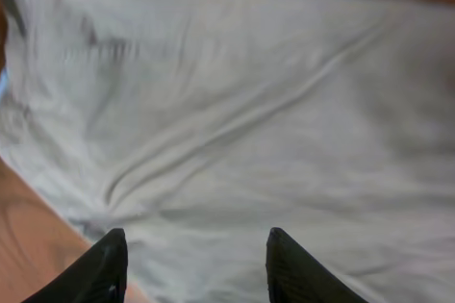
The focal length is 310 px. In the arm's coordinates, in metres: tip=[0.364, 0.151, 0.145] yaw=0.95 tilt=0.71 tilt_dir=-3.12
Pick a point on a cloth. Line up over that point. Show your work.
Cloth: pixel (225, 108)
Going straight down, the gripper lands at: (291, 208)
Error right in the picture: about -0.052 m
Error up in the picture: about 0.081 m
Picture right, in the arm's axes = (cos(yaw), sin(yaw)) = (cos(0.95), sin(0.95)) = (0.582, 0.813)
Picture up, in the arm's axes = (-sin(yaw), cos(yaw)) = (-0.813, 0.582)
Move = error right * picture right + error up * picture up = -0.052 * (0.582, 0.813) + 0.081 * (-0.813, 0.582) = (-0.096, 0.005) m
New position = tip + move = (0.364, 0.151) + (-0.096, 0.005) = (0.268, 0.156) m
Distance to move = sqrt((-0.096)^2 + 0.005^2) = 0.096 m
Lined up to begin with (within 0.02 m)? 0.096 >= 0.02, so no
